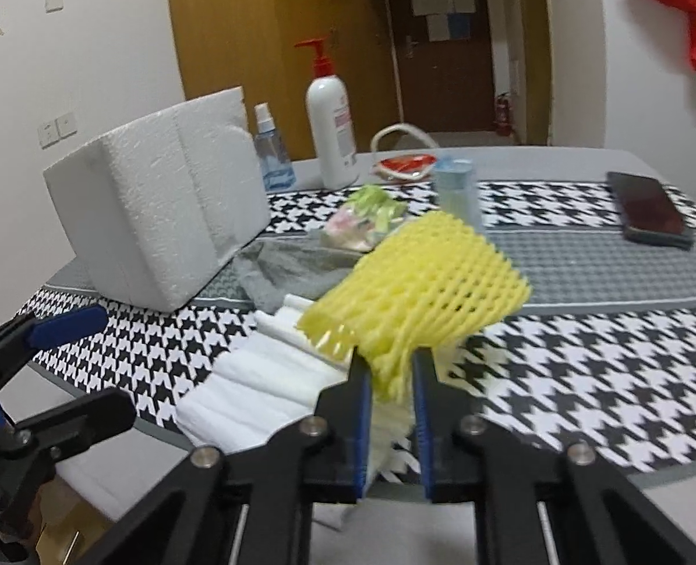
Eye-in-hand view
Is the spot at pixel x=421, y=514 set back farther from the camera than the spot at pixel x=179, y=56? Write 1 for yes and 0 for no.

0

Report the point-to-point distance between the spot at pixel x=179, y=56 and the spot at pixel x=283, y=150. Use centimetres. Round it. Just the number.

148

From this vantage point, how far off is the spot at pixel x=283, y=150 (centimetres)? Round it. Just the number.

49

